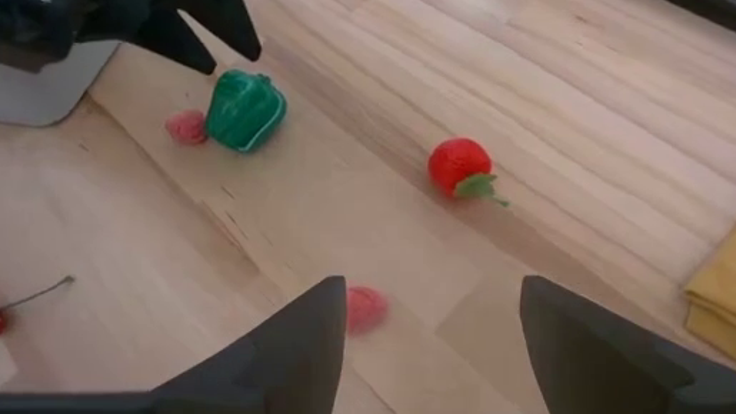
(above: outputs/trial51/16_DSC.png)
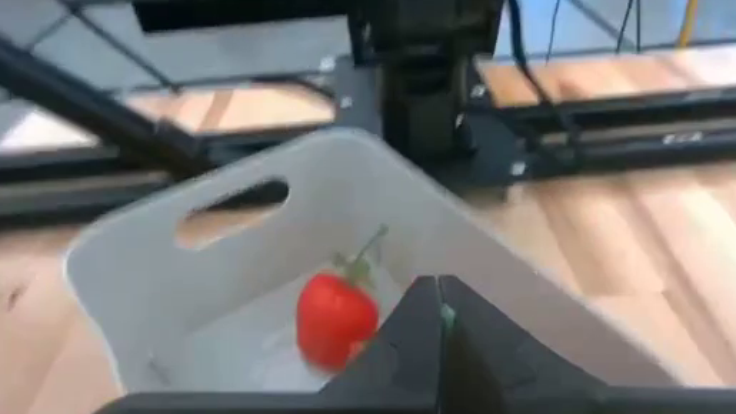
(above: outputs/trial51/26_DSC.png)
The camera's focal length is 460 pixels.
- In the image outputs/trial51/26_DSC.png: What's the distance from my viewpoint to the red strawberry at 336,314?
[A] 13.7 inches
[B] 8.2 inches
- B
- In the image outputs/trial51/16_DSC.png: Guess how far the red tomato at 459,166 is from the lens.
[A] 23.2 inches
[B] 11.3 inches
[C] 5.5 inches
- B
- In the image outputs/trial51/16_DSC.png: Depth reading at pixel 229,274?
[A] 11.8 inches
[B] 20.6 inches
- A
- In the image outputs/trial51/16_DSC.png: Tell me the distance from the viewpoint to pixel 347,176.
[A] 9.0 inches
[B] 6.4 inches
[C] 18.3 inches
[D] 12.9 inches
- D
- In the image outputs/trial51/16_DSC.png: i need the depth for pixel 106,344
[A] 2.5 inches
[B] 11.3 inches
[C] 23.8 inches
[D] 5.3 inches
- B
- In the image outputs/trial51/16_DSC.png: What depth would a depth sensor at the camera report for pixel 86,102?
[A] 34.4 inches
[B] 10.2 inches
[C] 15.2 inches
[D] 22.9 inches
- C
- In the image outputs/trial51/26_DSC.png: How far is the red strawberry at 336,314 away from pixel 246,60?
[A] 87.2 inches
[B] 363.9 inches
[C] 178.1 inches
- A
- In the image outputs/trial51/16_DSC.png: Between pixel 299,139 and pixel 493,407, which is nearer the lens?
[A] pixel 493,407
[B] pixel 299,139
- A
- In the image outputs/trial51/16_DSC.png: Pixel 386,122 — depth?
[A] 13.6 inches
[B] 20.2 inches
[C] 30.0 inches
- A
